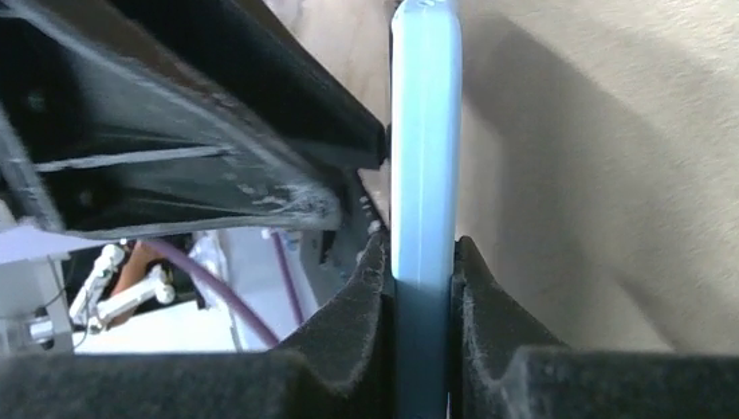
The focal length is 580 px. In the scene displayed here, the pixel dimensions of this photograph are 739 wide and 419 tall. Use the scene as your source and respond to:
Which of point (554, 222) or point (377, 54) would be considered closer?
point (554, 222)

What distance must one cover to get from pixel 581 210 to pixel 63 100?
13.7 centimetres

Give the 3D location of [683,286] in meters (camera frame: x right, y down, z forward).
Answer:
(0.069, 0.017, 0.122)

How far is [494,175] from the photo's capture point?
0.185 meters

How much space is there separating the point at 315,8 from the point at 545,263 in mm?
211

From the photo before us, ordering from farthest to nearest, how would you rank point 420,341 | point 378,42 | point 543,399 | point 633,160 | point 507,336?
point 378,42, point 633,160, point 420,341, point 507,336, point 543,399

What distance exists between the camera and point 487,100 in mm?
180

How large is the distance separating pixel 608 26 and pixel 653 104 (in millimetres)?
22

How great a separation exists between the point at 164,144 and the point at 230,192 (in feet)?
0.067

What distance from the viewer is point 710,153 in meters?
0.109

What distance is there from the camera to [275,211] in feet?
0.521

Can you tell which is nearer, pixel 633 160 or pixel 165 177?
pixel 633 160

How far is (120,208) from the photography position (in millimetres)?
170

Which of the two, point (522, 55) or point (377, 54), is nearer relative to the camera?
point (522, 55)

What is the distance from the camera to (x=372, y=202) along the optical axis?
0.293 m

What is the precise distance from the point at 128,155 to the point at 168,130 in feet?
0.041

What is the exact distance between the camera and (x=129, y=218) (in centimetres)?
16.8

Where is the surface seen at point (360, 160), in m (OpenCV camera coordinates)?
(-0.002, -0.015, 0.174)

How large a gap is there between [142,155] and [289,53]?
1.86 inches

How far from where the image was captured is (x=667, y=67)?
0.115 meters

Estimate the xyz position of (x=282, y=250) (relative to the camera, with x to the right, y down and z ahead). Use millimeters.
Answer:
(-68, 32, 473)

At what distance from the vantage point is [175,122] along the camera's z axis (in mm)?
150

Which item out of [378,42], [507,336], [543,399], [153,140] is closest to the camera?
[543,399]
